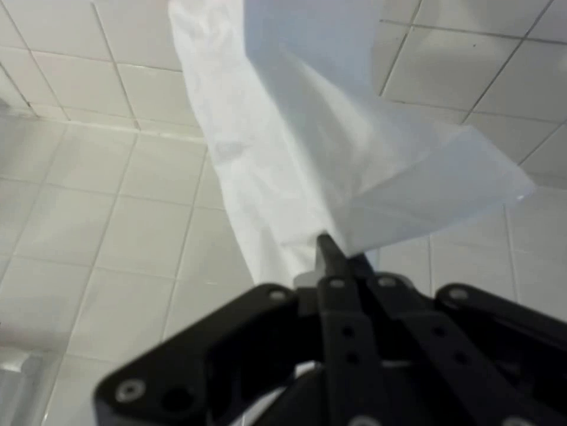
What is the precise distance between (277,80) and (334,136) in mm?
33

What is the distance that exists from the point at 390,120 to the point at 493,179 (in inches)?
1.74

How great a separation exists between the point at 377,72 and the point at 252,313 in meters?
0.443

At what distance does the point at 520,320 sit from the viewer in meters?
0.111

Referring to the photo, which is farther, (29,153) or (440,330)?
(29,153)

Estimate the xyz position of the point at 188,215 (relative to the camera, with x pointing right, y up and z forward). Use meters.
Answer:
(-0.136, -0.004, 0.614)

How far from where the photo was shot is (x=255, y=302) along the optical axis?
0.379 ft

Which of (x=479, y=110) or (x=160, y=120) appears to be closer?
(x=479, y=110)

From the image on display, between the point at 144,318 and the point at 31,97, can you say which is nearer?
the point at 144,318

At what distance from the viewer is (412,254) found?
2.014ft

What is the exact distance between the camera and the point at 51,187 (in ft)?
2.035

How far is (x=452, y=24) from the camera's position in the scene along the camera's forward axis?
0.431 metres

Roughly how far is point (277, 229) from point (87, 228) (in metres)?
0.493

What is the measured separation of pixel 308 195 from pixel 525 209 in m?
0.601

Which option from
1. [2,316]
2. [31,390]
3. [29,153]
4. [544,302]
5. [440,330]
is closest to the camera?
[440,330]

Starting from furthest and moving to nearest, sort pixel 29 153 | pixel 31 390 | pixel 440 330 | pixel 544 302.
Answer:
pixel 29 153
pixel 544 302
pixel 31 390
pixel 440 330

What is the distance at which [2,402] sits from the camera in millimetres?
470

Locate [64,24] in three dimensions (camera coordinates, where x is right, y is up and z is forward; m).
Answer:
(-0.253, 0.218, 0.489)

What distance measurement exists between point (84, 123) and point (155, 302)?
1.046ft

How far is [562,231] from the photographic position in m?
0.645

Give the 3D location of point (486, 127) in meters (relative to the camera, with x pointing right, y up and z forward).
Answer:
(0.255, 0.108, 0.560)

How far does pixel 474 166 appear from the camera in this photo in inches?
6.56

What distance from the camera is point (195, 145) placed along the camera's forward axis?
67.1 centimetres
